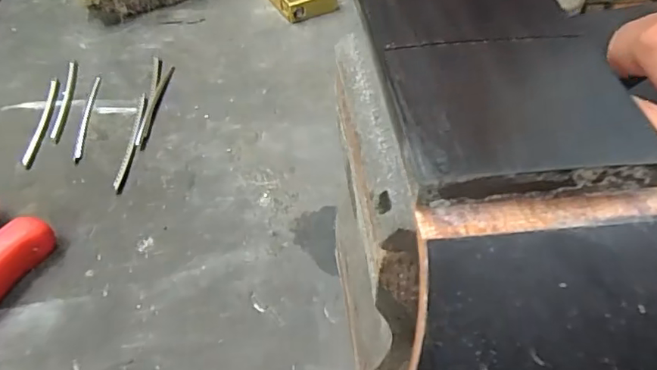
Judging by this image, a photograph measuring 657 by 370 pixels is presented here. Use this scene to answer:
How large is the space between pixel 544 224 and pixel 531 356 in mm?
21

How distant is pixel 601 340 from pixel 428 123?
42mm

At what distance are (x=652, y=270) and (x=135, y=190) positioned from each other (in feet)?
0.694

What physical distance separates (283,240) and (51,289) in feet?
0.306

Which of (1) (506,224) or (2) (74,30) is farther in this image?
(2) (74,30)

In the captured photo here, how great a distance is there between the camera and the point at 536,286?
0.247ft

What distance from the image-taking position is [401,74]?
0.096m

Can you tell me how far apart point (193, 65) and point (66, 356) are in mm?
179

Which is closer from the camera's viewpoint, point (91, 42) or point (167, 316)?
point (167, 316)

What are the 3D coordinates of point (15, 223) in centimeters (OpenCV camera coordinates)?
(-12.5, 1.5, 20.3)

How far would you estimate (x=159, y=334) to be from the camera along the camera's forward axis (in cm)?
18.7

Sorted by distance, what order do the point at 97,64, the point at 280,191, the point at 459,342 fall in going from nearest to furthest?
the point at 459,342 → the point at 280,191 → the point at 97,64

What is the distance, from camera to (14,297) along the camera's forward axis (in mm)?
199

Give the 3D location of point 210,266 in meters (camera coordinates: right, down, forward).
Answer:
(-0.048, 0.033, 0.207)

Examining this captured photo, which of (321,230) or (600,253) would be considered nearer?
(600,253)

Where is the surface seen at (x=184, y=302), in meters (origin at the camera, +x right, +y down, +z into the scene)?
(-0.056, 0.045, 0.196)

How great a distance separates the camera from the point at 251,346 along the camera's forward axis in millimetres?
183

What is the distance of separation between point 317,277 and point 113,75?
18.3cm

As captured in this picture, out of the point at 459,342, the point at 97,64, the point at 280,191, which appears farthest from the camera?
the point at 97,64

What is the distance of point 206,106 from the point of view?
275 millimetres

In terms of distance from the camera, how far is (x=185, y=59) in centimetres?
30.5

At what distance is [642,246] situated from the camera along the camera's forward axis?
0.078 metres

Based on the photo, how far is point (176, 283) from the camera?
20.2cm
